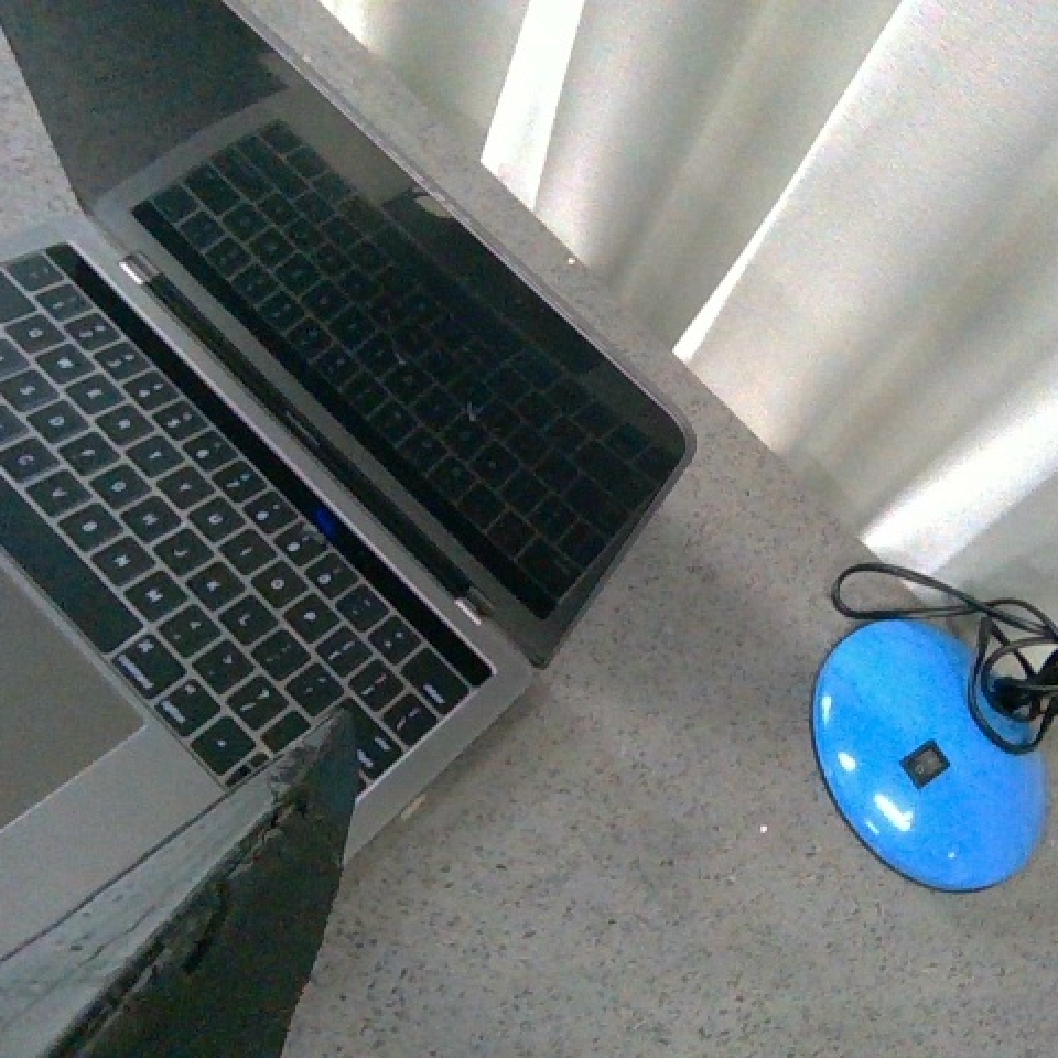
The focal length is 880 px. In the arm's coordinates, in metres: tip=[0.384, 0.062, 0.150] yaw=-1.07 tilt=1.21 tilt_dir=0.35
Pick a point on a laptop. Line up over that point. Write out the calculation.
Laptop: pixel (281, 461)
Going straight down, the gripper lands at: (362, 1040)
Offset right in the image ~ -0.079 m
Offset up in the image ~ 0.210 m
Image right, in the arm's axes = (cos(yaw), sin(yaw)) = (cos(-1.07), sin(-1.07)) = (0.480, -0.877)
Image up, in the arm's axes = (-sin(yaw), cos(yaw)) = (0.877, 0.480)
Move = offset right * image right + offset up * image up = -0.079 * (0.480, -0.877) + 0.210 * (0.877, 0.480) = (0.146, 0.170) m
New position = tip + move = (0.384, 0.062) + (0.146, 0.170) = (0.530, 0.232) m
Distance to move = sqrt(0.146**2 + 0.170**2) = 0.224 m
Lined up before moving (within 0.02 m)? 0.224 >= 0.02, so no
